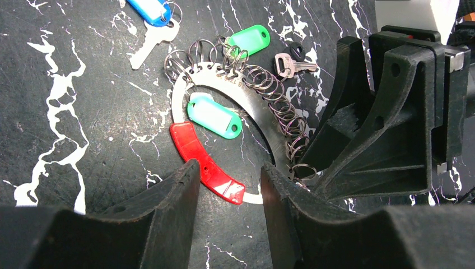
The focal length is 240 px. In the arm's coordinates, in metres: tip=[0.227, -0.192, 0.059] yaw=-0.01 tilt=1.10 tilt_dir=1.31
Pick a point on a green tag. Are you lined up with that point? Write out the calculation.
Green tag: pixel (208, 113)
Spot straight below the gripper: (205, 167)
Offset right in the picture ≈ 0.001 m
Offset up in the picture ≈ 0.043 m
Picture right, in the arm's axes = (cos(yaw), sin(yaw)) = (cos(-0.01), sin(-0.01)) = (1.000, -0.010)
Picture up, in the arm's axes = (-sin(yaw), cos(yaw)) = (0.010, 1.000)
Move = offset right × picture right + offset up × picture up = 0.001 × (1.000, -0.010) + 0.043 × (0.010, 1.000) = (0.001, 0.043) m
New position = tip + move = (0.227, -0.192) + (0.001, 0.043) = (0.228, -0.149) m
Distance to move = √(0.001² + 0.043²) = 0.043 m
Lined up (within 0.02 m)? 0.043 ≥ 0.02, so no
